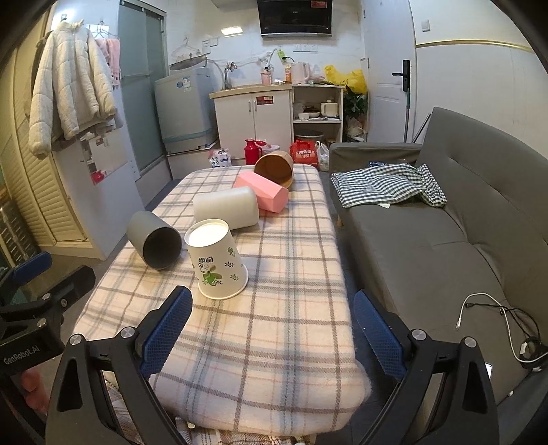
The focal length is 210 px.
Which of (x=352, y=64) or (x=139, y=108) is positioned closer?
(x=139, y=108)

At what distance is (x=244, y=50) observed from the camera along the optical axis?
1630 mm

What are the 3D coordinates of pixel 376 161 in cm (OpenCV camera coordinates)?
(56.0, -37.6, 101.9)

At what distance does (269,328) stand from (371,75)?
7.601ft

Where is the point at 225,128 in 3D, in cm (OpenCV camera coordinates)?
(-46.6, -97.3, 182.4)

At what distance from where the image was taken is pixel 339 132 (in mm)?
1904

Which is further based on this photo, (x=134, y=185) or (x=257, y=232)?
(x=134, y=185)

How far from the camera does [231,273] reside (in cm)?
24.5

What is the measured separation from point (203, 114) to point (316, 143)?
109.6 cm

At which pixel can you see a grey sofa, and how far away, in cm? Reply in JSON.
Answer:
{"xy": [445, 223], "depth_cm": 65.3}

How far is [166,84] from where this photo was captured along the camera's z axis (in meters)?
1.420

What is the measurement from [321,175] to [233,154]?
88.2 cm

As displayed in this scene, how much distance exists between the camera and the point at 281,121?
177.6cm

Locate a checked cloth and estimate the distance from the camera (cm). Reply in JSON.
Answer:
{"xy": [387, 185], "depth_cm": 82.7}

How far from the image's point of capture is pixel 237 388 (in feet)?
0.528

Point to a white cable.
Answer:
(507, 323)

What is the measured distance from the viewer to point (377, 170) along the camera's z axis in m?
0.919

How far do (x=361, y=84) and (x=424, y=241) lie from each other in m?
1.796

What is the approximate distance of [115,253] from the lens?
3.672ft

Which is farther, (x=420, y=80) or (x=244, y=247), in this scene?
(x=420, y=80)
